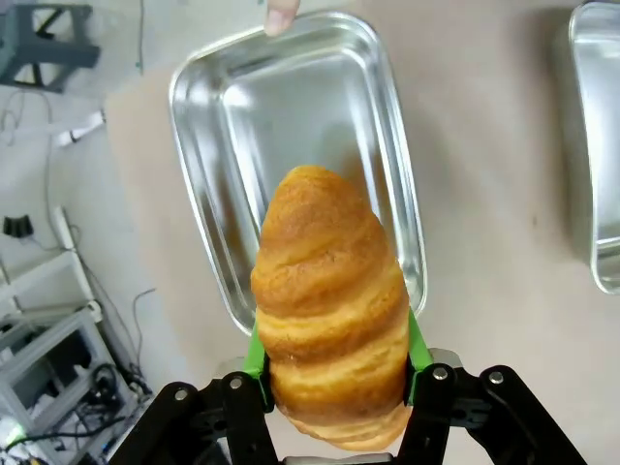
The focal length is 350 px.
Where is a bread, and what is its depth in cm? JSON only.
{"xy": [327, 283], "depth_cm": 10.3}
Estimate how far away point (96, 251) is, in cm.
144.3
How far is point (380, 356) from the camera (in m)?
0.107
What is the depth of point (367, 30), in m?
0.151
